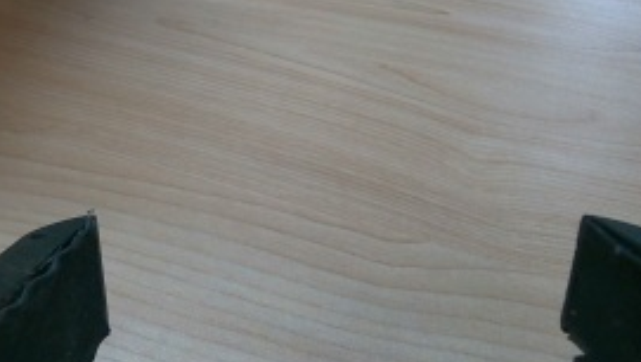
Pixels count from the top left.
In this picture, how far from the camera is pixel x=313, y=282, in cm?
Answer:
17.7 cm
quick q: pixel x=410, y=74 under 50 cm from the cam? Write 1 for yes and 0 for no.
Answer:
1
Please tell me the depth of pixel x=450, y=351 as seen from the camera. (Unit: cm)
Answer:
16.5 cm
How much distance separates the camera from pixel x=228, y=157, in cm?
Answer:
21.1 cm
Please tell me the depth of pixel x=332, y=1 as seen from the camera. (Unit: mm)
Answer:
287 mm
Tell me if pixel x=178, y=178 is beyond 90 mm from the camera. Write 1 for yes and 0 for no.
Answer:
1
